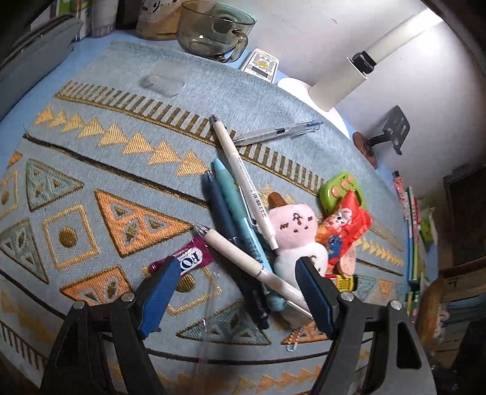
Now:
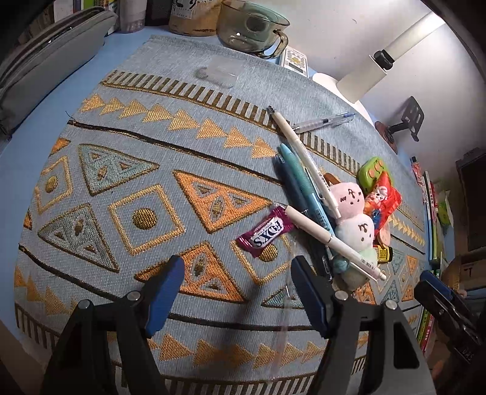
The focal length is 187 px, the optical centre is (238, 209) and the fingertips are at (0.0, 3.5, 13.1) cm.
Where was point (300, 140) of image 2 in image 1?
[242, 153]
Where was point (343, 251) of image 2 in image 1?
[277, 288]
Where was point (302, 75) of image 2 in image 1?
[264, 79]
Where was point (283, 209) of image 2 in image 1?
[202, 236]
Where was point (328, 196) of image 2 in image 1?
[262, 222]
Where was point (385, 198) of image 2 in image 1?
[348, 222]
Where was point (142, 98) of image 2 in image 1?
[84, 112]
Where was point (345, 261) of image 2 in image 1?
[281, 298]
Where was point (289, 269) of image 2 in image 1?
[209, 302]
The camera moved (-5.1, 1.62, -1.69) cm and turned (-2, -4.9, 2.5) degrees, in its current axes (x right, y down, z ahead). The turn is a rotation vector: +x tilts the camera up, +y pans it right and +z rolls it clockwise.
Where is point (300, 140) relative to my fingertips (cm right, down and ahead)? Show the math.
In image 1: (242, 153)
Lens distortion: too large to triangulate
Depth by eye ~ 19.4 cm
Right of the camera ~ 7.1 cm
Down from the camera ~ -7.9 cm
From the fingertips = (right, down, depth) - fingertips = (7.1, -7.9, 19.4) - (0.0, 3.5, 13.1) = (7.1, -11.4, 6.3) cm
Between the fingers? no
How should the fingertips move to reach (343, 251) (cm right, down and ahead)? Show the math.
In image 1: (277, 288)
Lens distortion: too large to triangulate
Depth by eye ~ 14.5 cm
Right of the camera ~ 9.3 cm
Down from the camera ~ 3.7 cm
From the fingertips = (right, down, depth) - fingertips = (9.3, 3.7, 14.5) - (0.0, 3.5, 13.1) = (9.3, 0.2, 1.4) cm
Between the fingers? no
